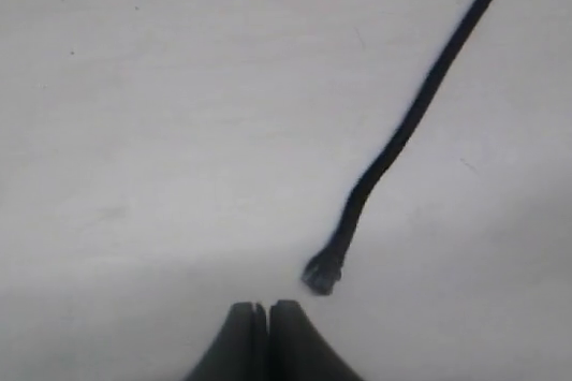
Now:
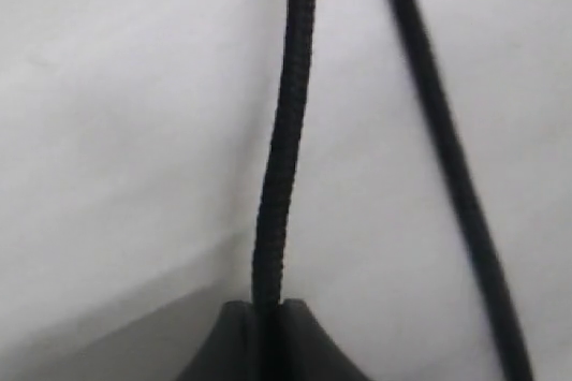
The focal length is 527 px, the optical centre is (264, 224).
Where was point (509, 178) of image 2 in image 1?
out of view
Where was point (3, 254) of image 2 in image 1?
[404, 82]
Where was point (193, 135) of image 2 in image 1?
[518, 57]
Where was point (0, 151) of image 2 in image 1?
[422, 31]
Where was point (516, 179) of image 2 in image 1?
out of view
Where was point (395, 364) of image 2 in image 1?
out of view
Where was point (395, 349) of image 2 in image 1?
out of view
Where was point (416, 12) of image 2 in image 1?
out of view
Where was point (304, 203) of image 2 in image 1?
[566, 114]
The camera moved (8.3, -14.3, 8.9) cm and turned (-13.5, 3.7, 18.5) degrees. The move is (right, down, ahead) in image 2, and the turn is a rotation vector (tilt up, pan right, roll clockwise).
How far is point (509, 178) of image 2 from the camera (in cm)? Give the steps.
Same point in image 1: out of view, so can't triangulate
Estimated depth ≈ 15.7 cm
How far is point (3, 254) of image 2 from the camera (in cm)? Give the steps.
Same point in image 1: (404, 82)
Lens distortion: small
Corrected for the turn = (404, 82) rotated by (13.5, -3.7, -18.5) degrees = (304, -95)
Parallax in y = -95 − 254 = -349 px
Pixels from centre = -95 − 224 = -319 px
Depth = (focal length × move down − pixels from centre × move ahead) ÷ parallax = (527 × (-14.3) − (-319) × 8.9) ÷ (-349) = (-7536.1 − (-2839.1)) ÷ (-349) = -4697 ÷ (-349) = 13.5 cm
